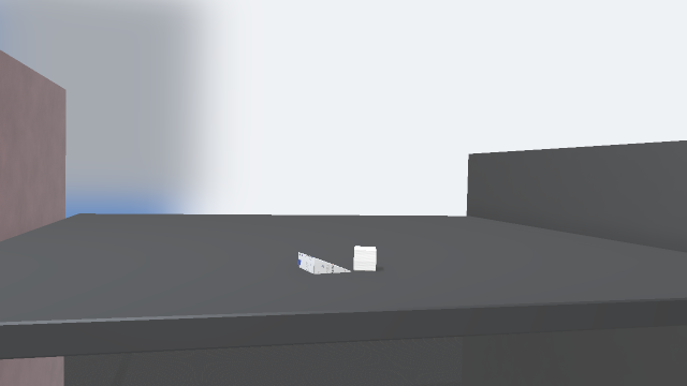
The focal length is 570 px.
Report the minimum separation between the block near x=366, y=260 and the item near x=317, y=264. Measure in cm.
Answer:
0.4
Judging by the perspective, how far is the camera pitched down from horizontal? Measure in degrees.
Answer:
2
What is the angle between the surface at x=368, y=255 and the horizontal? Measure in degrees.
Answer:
89
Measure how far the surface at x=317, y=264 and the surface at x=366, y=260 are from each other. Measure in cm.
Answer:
6.8
